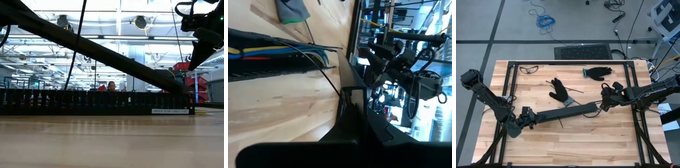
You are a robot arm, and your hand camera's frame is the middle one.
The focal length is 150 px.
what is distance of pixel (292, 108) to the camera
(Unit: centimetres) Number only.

34.1

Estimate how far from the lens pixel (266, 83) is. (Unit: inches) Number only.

10.0

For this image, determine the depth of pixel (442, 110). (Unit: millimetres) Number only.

3719

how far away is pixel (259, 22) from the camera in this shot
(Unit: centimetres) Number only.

22.2

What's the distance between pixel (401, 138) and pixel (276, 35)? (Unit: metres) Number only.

0.261

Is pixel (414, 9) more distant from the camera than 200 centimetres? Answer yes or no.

Yes

